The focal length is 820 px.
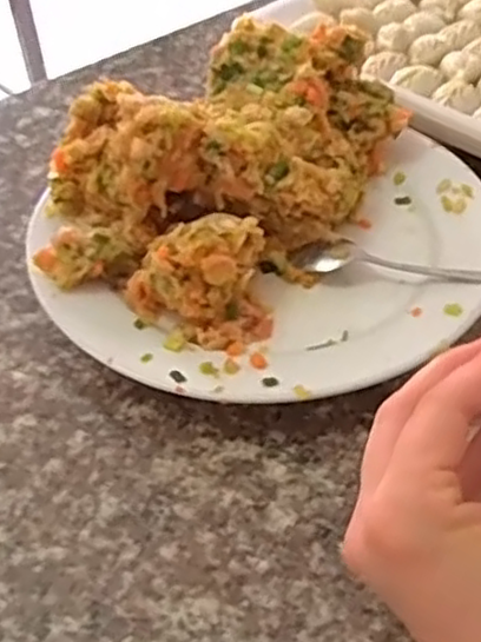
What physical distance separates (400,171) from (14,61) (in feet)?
4.390

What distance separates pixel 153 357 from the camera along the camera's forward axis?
1.256 ft

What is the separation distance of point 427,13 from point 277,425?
37.0 cm

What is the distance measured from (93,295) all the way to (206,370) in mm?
78

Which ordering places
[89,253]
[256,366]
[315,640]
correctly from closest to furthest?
1. [315,640]
2. [256,366]
3. [89,253]

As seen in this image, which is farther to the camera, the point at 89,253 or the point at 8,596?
the point at 89,253

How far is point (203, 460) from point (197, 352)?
51mm

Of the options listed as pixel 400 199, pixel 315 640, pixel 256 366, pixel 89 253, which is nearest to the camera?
pixel 315 640

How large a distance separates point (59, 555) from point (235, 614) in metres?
0.076

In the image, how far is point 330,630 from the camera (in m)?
0.309

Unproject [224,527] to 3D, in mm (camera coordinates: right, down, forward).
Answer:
(-6, 86, 344)

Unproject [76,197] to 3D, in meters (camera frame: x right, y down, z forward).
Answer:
(-0.088, -0.067, 0.459)

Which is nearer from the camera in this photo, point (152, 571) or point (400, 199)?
point (152, 571)

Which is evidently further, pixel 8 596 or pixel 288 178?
pixel 288 178

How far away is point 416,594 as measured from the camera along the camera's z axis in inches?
8.70

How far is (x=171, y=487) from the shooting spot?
359 mm

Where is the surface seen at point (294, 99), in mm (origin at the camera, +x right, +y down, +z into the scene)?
(30, -119, 443)

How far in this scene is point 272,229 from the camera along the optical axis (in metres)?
0.442

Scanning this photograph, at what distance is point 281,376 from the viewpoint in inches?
14.65

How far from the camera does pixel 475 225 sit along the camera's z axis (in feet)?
1.455

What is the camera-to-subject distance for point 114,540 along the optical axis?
1.124 feet

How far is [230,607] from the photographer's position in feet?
1.045
